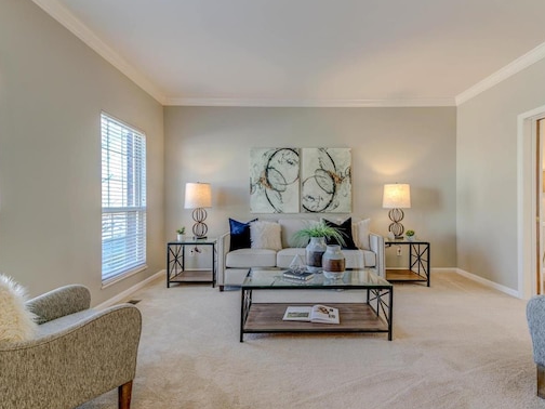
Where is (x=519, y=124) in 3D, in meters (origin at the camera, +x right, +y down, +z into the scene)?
(2.74, -0.88, 3.18)

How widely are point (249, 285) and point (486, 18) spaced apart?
2893 millimetres

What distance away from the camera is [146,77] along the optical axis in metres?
3.88

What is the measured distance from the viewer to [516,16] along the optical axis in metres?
2.32

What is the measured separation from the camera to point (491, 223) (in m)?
3.67

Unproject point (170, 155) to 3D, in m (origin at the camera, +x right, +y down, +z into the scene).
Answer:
(-1.51, -0.74, 4.64)

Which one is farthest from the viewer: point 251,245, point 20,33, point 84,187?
point 251,245

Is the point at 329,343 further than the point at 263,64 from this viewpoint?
No

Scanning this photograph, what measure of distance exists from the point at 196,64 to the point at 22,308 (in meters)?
2.85

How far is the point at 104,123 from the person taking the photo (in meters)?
3.26

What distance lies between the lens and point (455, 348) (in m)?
2.17

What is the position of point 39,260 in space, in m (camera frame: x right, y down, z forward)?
(-1.72, 0.41, 2.38)

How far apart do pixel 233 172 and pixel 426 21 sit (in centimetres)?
304

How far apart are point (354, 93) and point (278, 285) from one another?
9.81 ft

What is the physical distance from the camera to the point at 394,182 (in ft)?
14.6

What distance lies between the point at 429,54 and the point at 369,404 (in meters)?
3.14

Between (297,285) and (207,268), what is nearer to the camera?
(297,285)

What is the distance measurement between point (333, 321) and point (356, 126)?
10.00 feet

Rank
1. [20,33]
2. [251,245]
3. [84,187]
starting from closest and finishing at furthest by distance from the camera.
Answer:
[20,33] < [84,187] < [251,245]

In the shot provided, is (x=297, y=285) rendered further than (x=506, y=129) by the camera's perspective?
No

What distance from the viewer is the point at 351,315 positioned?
102 inches

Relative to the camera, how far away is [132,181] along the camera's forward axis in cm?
383

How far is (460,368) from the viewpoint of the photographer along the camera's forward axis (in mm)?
1921
